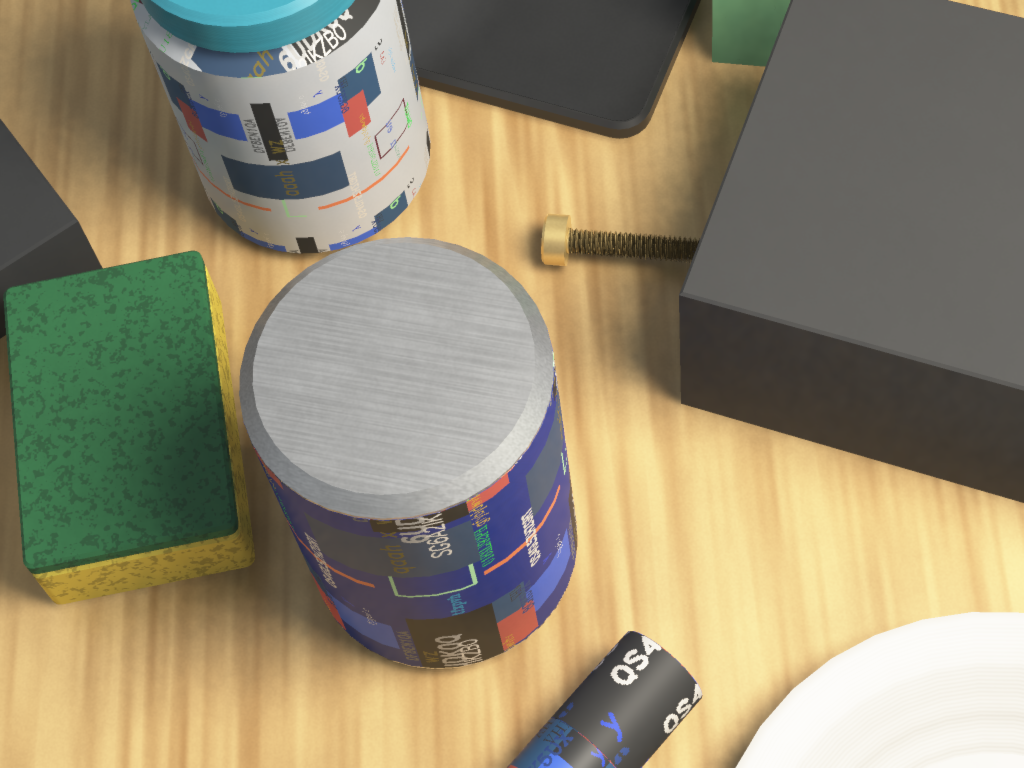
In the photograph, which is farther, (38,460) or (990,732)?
(38,460)

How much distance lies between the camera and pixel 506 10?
0.64 meters

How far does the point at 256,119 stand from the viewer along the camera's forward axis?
0.54m

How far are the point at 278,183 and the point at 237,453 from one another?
0.254ft

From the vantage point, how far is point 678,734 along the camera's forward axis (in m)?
0.53

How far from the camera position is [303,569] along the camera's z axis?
564mm

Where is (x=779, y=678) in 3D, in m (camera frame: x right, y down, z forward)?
(0.072, 0.079, 0.538)

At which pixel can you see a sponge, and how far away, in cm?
(125, 429), 55.5 cm

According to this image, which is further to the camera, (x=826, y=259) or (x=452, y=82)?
(x=452, y=82)

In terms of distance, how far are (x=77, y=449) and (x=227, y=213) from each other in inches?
3.58

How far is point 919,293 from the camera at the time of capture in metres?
0.51

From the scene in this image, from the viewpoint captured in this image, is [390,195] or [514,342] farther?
[390,195]

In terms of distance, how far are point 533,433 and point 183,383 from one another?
0.14 meters

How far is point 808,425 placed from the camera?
56.0 centimetres

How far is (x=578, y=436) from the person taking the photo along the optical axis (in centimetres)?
57.5

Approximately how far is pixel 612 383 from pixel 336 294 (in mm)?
130

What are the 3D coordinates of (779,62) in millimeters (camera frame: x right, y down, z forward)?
(73, -88, 551)

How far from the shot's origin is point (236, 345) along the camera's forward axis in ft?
1.96

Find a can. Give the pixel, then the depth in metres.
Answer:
[416, 447], 0.455 metres
